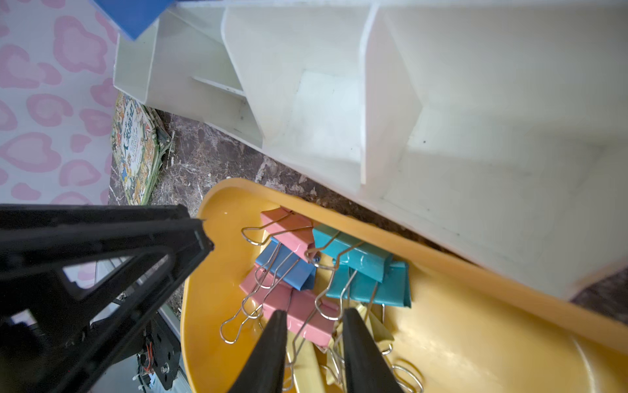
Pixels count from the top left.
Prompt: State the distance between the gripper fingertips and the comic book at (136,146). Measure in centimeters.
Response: Approx. 44.8 cm

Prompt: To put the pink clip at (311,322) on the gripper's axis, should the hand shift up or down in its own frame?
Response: Down

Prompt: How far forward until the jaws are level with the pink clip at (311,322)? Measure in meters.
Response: Approx. 0.036 m

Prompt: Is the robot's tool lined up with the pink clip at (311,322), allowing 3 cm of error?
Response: No

